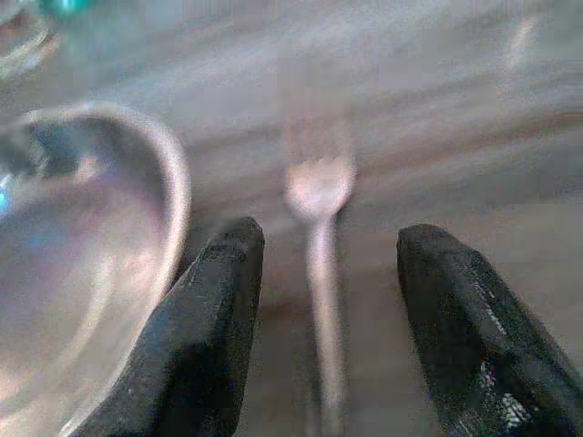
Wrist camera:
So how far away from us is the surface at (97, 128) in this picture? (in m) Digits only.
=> 0.132
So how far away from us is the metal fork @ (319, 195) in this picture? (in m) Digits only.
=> 0.119
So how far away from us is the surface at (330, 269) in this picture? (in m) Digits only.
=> 0.101
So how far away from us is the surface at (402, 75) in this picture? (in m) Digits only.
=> 0.146
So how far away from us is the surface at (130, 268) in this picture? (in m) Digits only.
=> 0.127
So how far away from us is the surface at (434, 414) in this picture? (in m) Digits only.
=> 0.072
